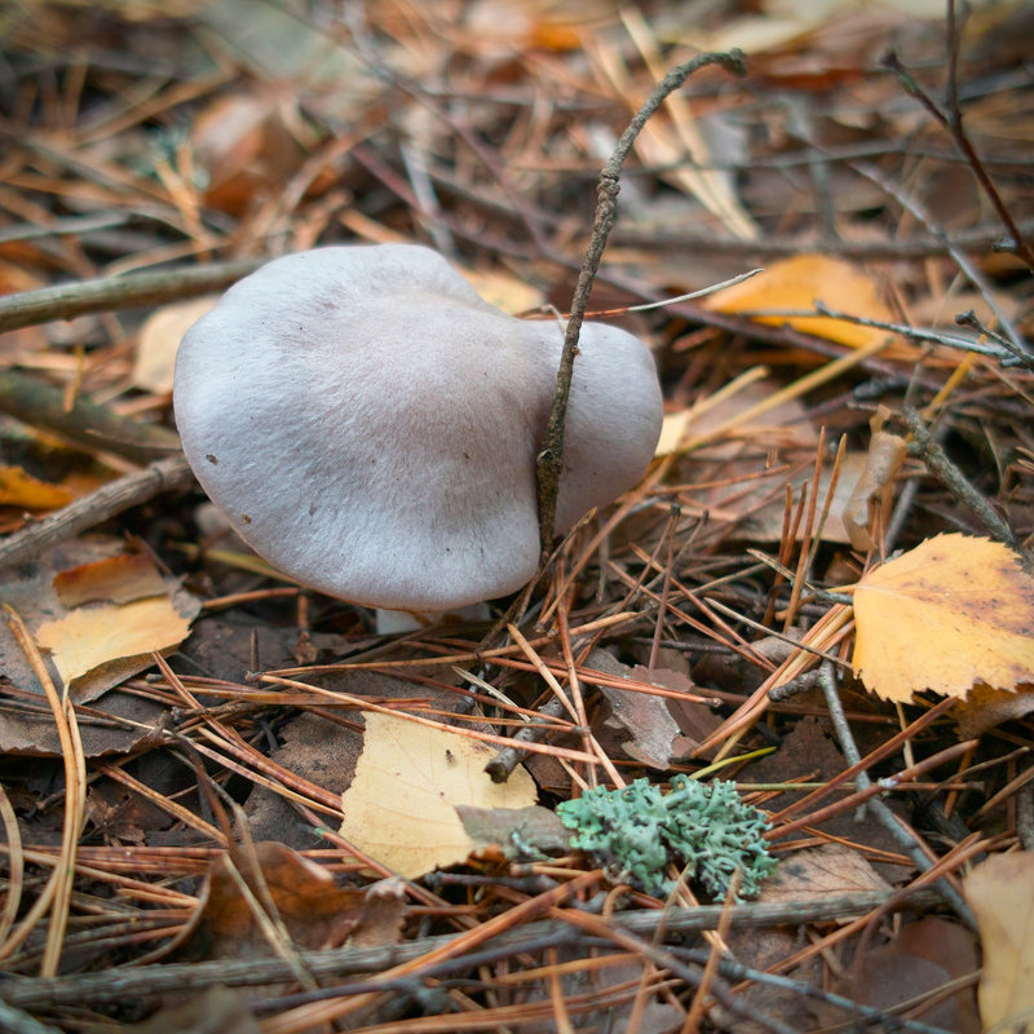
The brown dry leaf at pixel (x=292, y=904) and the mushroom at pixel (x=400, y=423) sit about 7.8 cm from each other.
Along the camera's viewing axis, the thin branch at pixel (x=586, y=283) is 18.8 cm out.
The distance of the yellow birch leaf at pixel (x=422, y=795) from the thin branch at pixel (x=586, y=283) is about 8.8 cm.
